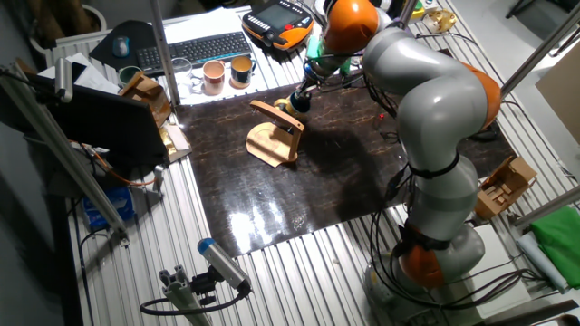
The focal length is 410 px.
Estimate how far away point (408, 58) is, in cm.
89.2
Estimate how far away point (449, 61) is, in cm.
87.0
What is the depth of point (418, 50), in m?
0.895
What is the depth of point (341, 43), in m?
1.086
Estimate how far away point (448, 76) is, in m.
0.820
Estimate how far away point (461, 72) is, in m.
0.823
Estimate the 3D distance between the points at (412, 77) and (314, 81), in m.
0.425
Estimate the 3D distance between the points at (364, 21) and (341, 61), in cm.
15.8
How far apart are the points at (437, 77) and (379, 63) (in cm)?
13.2
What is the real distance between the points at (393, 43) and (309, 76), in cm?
39.7
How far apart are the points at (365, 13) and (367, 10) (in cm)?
1.1
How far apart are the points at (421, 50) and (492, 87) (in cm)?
17.1
